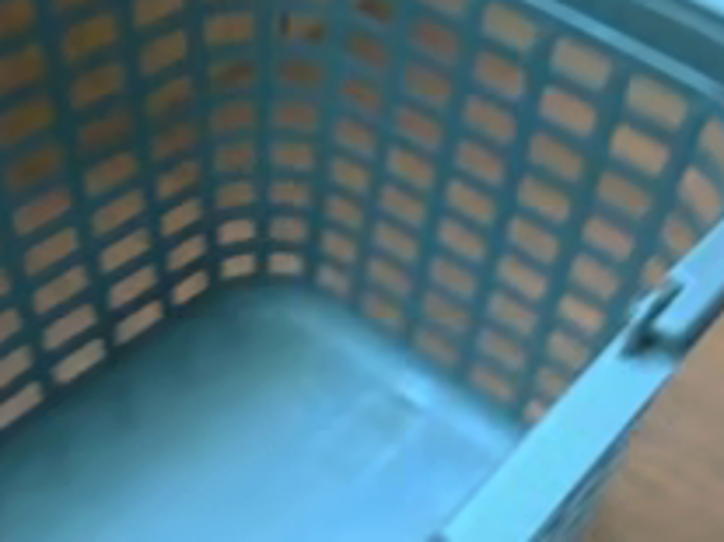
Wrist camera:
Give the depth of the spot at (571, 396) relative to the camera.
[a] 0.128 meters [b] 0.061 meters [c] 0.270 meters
c
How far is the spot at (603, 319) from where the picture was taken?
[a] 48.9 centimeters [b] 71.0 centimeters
a
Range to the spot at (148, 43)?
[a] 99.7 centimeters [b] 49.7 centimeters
b
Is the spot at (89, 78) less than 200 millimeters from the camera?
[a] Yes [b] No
b
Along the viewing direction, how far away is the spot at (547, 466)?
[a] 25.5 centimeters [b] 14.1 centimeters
a
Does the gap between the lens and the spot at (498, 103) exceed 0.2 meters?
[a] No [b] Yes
b
